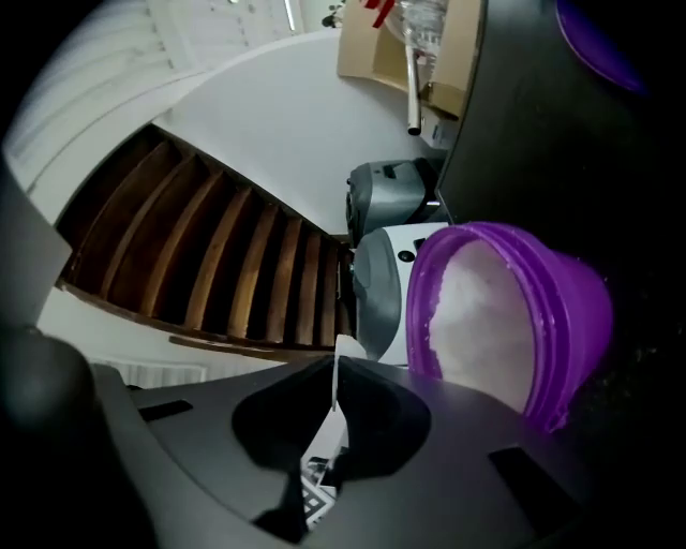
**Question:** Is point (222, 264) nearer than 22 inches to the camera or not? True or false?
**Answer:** false

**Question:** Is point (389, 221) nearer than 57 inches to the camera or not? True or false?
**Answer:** true

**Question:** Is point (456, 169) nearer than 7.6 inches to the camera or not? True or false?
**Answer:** false

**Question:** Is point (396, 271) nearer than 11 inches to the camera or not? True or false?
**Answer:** false

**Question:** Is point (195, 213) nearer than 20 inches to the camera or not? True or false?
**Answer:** false

